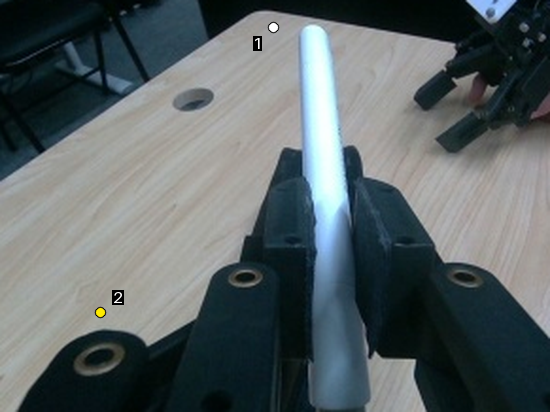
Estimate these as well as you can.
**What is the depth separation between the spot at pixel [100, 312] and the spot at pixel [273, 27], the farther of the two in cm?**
29.4

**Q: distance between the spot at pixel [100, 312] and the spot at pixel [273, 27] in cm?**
46.8

